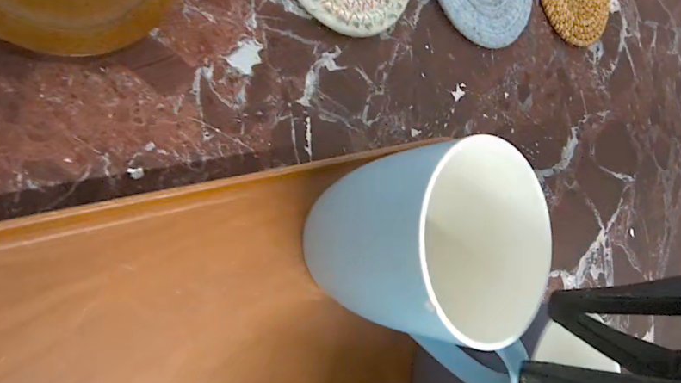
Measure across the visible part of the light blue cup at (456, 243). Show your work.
True span ≈ 10.2 cm
Opposite edges: (348, 175), (542, 297)
Span in the image = sqrt((542 - 348)^2 + (297 - 175)^2) = 229 px
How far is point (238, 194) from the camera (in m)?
0.28
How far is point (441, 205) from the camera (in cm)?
29.9
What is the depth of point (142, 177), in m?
0.26
